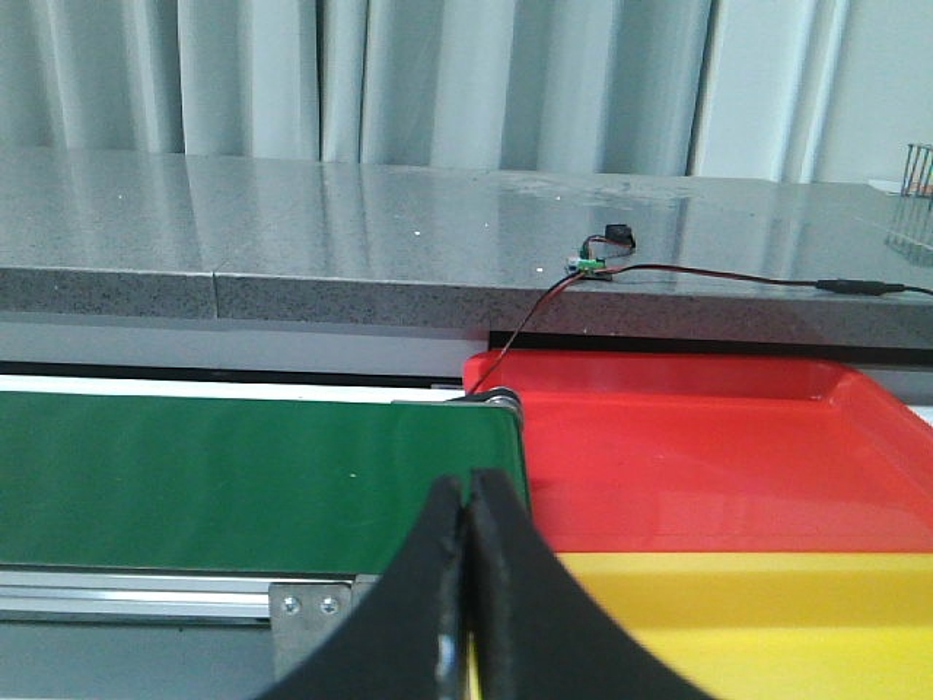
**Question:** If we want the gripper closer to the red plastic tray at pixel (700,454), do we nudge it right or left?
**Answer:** Right

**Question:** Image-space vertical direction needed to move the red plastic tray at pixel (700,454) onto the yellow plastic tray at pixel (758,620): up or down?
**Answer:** Down

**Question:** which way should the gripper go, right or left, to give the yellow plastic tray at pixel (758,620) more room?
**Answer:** Left

